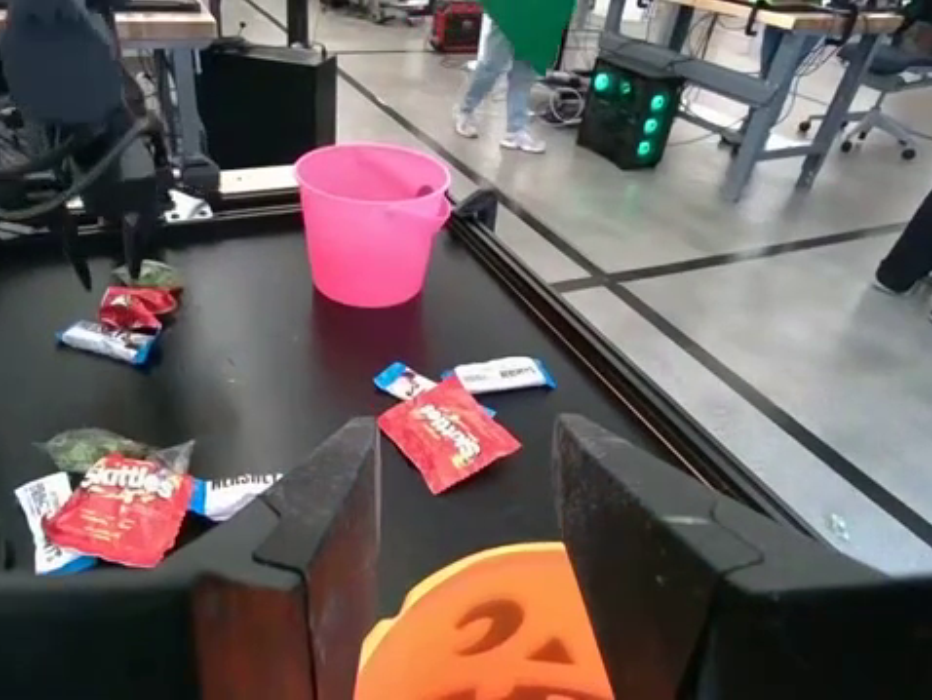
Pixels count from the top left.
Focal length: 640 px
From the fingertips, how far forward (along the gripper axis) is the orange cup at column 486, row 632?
104 millimeters along the approach axis.
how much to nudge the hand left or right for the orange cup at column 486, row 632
It comes to 23 millimeters to the right.
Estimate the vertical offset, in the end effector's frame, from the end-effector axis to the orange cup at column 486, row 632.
Looks like 145 millimeters down.
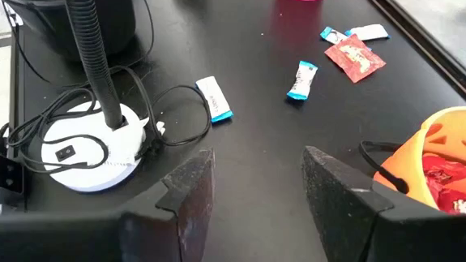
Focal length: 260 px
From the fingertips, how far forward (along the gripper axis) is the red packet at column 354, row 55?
397 millimeters along the approach axis.
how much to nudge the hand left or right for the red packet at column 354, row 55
It comes to 206 millimeters to the right.
